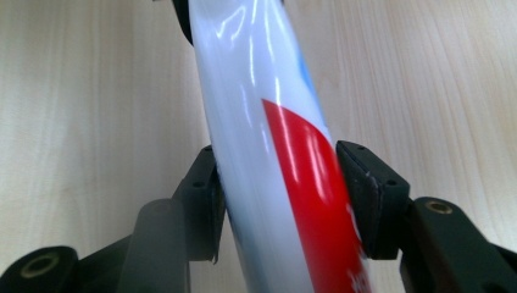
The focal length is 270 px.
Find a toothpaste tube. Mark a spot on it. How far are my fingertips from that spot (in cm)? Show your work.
Where the fingertips would meet: at (279, 161), depth ≈ 11.2 cm
Toothpaste tube: at (299, 242), depth ≈ 6.6 cm
Forward = object depth - fingertip depth = 6.6 - 11.2 = -4.6 cm
Right of the fingertips ≈ 0.1 cm
Down from the fingertips ≈ 1.7 cm
Straight-line distance = √(forward² + right² + down²) = √((-4.6)² + 0.1² + 1.7²) = 4.9 cm
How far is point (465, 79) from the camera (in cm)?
23.2
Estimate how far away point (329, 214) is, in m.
0.067
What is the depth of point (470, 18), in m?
0.251
